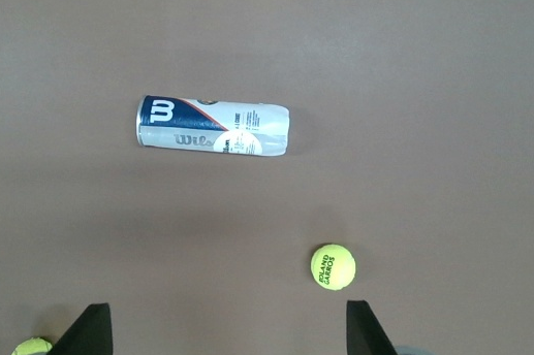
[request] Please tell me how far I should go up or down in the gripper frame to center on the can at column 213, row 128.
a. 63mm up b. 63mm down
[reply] a
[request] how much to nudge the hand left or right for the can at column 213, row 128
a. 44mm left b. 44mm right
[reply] a
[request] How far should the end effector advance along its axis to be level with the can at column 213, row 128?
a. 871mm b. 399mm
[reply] b
